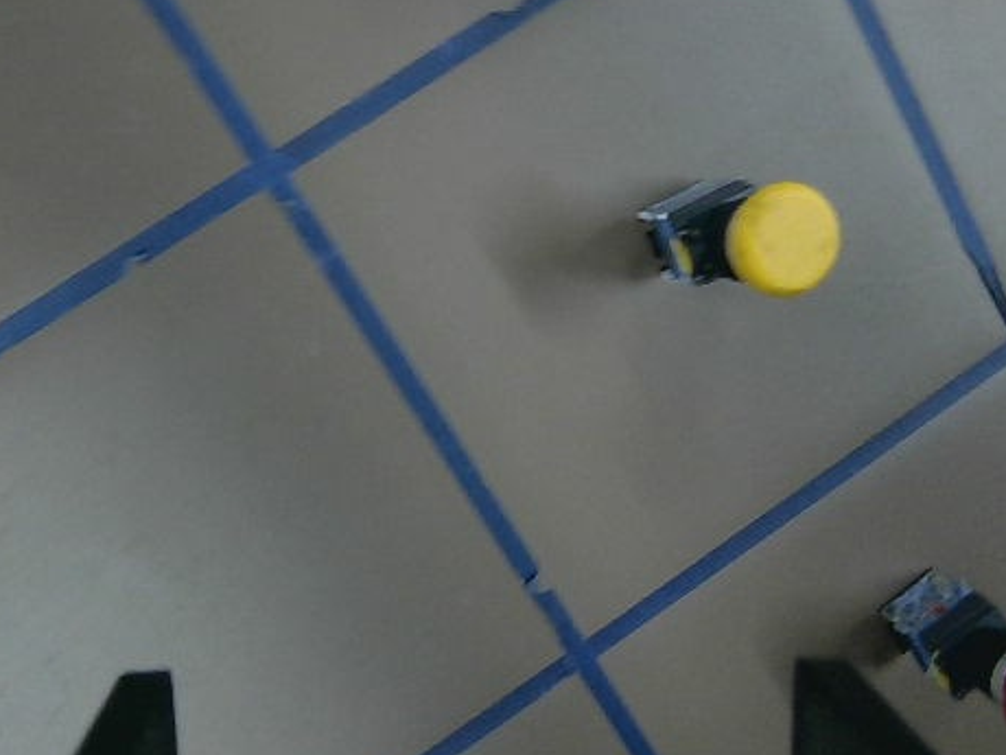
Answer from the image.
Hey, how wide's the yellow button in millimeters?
about 39mm
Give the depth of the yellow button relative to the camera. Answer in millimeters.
about 332mm
